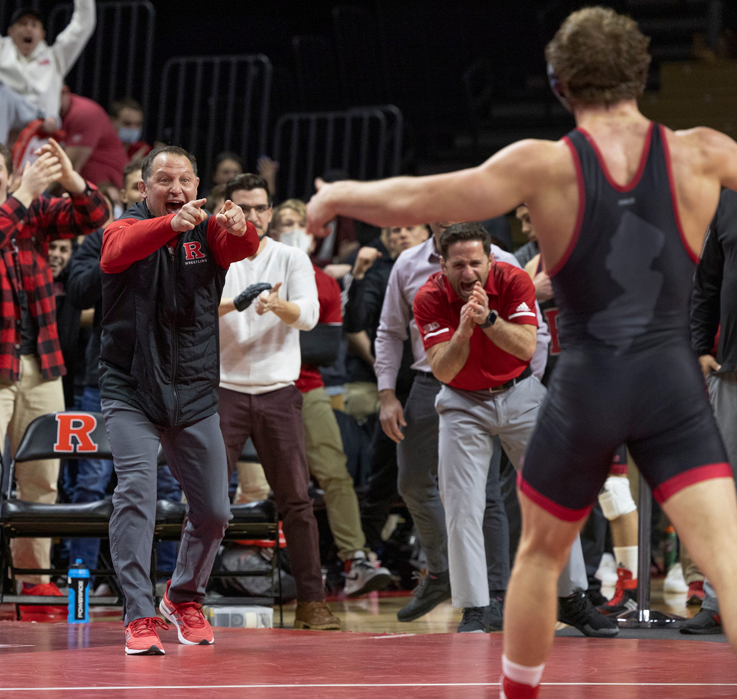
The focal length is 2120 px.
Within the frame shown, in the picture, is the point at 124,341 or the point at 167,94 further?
the point at 167,94

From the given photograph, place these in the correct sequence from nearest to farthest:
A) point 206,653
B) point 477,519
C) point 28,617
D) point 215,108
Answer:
point 206,653 → point 477,519 → point 28,617 → point 215,108

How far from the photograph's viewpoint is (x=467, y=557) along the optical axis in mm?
8633

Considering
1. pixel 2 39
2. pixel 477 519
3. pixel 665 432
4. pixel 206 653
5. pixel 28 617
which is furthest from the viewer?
pixel 2 39

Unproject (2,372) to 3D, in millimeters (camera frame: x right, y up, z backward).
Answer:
(-1712, -107, -9898)

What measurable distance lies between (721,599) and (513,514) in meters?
6.05

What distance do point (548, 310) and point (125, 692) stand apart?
17.5ft

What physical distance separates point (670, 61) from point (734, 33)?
734 millimetres

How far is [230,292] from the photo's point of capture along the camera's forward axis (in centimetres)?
997

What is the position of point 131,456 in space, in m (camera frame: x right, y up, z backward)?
(-0.84, -0.38, -7.46)

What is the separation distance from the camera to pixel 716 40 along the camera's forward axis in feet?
73.3

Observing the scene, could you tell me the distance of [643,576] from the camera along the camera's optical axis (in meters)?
9.00

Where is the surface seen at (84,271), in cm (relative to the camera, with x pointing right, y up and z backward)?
(-142, 39, -1055)

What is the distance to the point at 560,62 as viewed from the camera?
4.98 m

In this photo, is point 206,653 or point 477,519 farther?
point 477,519

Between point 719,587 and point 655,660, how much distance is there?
272 centimetres

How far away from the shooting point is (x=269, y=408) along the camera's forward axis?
9531 mm

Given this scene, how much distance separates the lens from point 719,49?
22250 millimetres

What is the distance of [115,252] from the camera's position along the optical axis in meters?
7.35

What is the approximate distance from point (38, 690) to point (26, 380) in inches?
178

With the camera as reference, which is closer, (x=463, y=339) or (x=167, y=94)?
(x=463, y=339)

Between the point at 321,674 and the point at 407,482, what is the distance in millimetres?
3640

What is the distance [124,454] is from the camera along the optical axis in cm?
746
